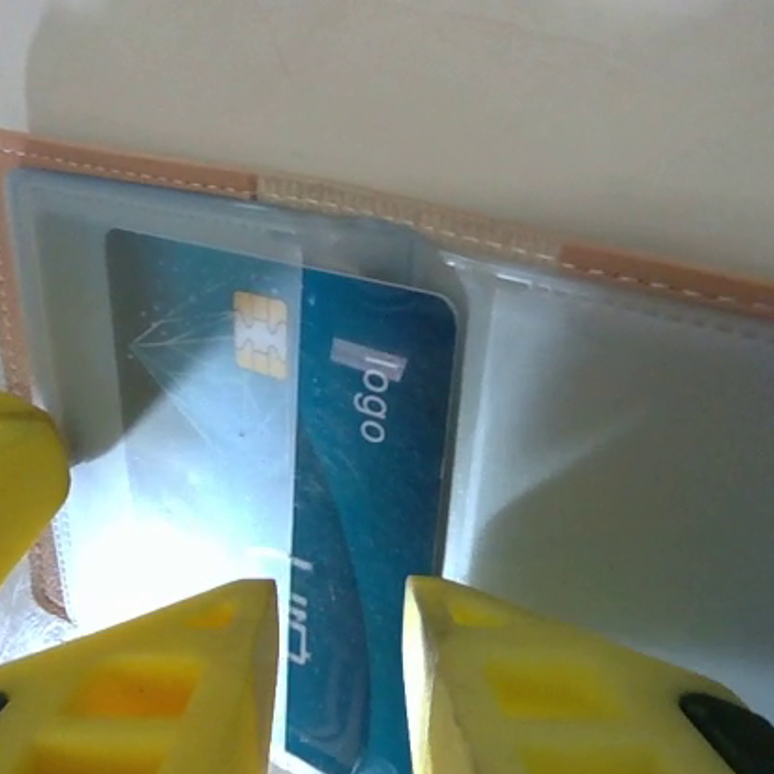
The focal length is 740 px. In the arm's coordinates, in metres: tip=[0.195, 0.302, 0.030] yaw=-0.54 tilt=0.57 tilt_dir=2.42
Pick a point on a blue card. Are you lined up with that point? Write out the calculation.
Blue card: pixel (336, 446)
Spot straight below the gripper: (385, 568)
Offset right in the picture ≈ -0.009 m
Offset up in the picture ≈ 0.017 m
Picture right, in the arm's axes = (cos(yaw), sin(yaw)) = (cos(-0.54), sin(-0.54)) = (0.858, -0.514)
Picture up, in the arm's axes = (-sin(yaw), cos(yaw)) = (0.514, 0.858)
Move = offset right × picture right + offset up × picture up = -0.009 × (0.858, -0.514) + 0.017 × (0.514, 0.858) = (0.001, 0.019) m
Goal = tip + move = (0.195, 0.302) + (0.001, 0.019) = (0.196, 0.321) m
Length of the move = √(0.001² + 0.019²) = 0.019 m
Lined up (within 0.02 m)? 0.019 < 0.02, so yes
